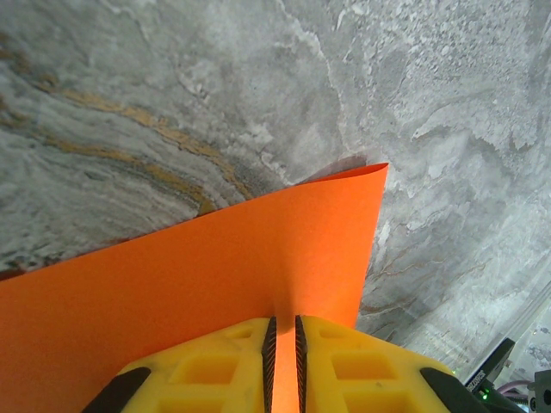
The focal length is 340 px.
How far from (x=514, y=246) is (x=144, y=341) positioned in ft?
0.867

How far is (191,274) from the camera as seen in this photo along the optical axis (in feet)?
0.221

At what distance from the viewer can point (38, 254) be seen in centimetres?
5.0

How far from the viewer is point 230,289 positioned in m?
0.076

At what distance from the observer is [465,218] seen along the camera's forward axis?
156mm

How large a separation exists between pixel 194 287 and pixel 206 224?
14 mm

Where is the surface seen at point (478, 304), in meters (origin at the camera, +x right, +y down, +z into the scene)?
(0.146, 0.071, 0.246)

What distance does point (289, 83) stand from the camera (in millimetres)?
65

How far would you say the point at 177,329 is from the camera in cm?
7.1

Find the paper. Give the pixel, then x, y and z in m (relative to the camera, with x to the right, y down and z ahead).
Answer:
(215,267), at (-0.013, 0.013, 0.070)

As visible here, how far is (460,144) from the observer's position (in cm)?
12.2

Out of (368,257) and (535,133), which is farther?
(535,133)

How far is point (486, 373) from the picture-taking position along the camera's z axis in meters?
0.383

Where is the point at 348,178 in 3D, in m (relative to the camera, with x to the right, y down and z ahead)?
(0.017, -0.007, 0.086)

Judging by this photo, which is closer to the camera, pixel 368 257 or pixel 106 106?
pixel 106 106

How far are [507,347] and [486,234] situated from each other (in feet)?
1.061

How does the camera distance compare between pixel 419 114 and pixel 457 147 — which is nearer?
pixel 419 114
